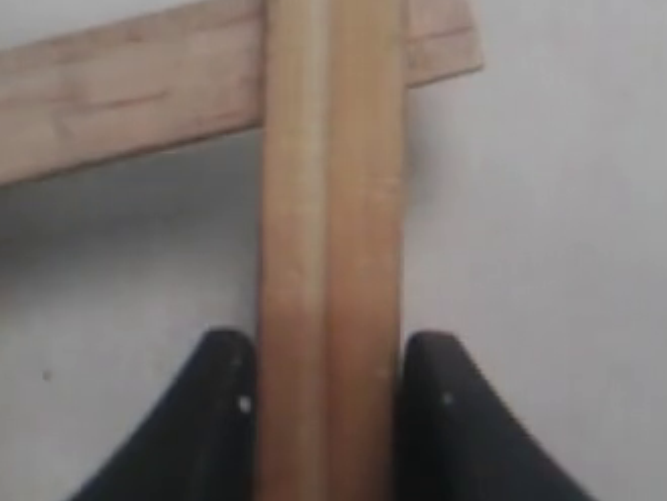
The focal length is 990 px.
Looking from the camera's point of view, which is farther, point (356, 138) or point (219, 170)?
point (219, 170)

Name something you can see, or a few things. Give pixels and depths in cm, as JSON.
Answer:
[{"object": "cross stick", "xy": [79, 95], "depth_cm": 11.8}]

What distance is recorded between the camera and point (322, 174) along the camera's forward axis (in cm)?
10.8

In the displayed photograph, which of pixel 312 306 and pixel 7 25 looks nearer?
pixel 312 306

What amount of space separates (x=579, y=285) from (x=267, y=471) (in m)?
0.077

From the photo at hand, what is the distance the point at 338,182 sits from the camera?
0.354ft

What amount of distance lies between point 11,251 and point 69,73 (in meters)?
0.050

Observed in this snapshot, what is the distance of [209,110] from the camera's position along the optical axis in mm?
117

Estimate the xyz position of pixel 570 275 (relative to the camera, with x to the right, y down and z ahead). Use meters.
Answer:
(0.035, 0.004, 0.149)

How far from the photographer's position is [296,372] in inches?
4.27

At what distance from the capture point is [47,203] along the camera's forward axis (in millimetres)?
158

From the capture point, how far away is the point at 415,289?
6.01 inches

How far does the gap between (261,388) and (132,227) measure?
6.0 centimetres

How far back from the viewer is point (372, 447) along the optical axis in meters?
0.091

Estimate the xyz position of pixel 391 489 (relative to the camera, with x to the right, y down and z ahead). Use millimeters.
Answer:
(5, 19, 84)

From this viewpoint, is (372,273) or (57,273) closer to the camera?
(372,273)

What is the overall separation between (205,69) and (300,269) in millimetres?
28

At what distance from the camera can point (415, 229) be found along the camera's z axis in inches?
6.01
